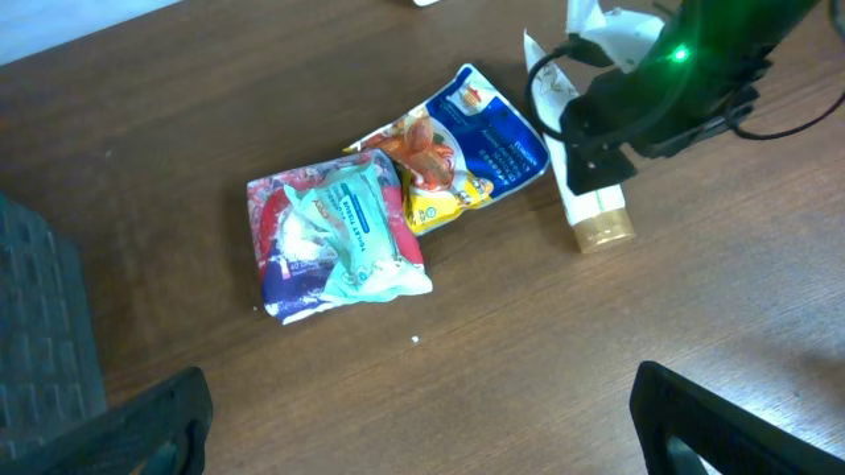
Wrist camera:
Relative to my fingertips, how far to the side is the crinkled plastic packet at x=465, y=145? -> 0.041 m to the right
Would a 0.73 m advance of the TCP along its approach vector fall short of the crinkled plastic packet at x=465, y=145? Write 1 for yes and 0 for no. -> 0
